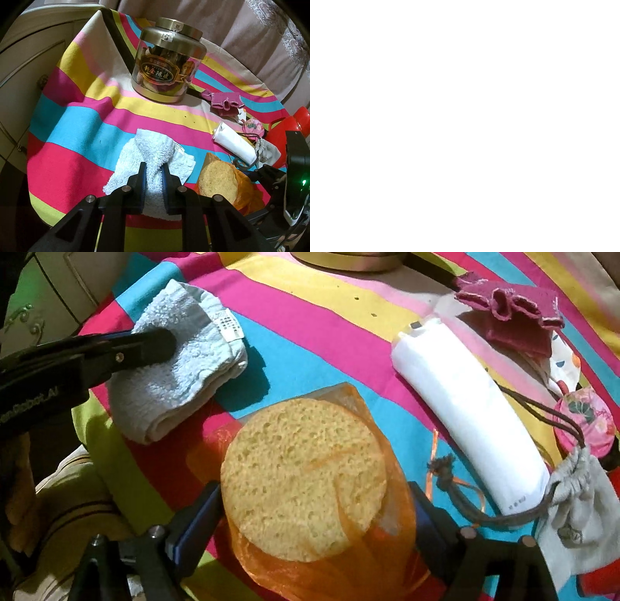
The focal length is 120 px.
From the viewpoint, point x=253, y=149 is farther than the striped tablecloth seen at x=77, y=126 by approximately 0.072 m.
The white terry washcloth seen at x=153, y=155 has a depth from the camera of 0.106 m.
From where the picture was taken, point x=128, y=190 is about 0.073 m away.
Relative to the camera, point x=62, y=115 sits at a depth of 0.127 m.
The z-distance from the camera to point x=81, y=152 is 0.110 m.
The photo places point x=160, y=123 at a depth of 0.205 m.
